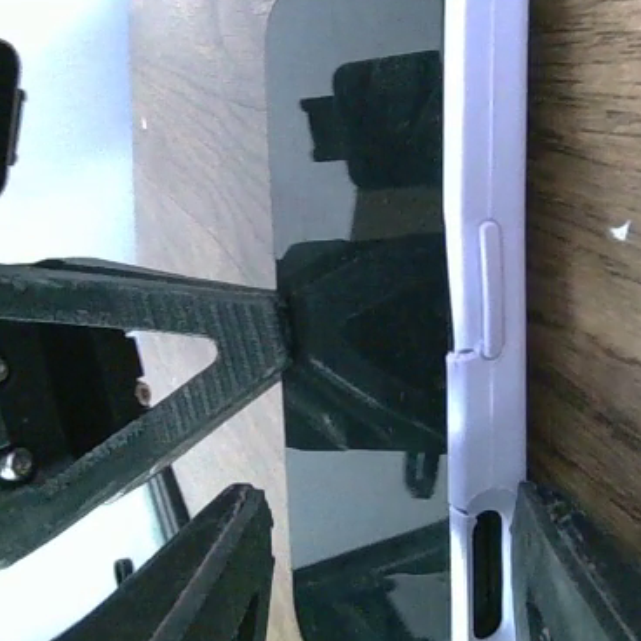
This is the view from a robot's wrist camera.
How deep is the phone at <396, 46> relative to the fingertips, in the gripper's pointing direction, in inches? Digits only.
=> 1.3
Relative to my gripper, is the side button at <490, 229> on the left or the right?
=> right
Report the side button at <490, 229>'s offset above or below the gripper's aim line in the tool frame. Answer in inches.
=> 1.6 up
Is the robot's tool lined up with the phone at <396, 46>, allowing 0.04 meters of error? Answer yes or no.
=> No.
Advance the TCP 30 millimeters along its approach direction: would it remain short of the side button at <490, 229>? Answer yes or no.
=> No.
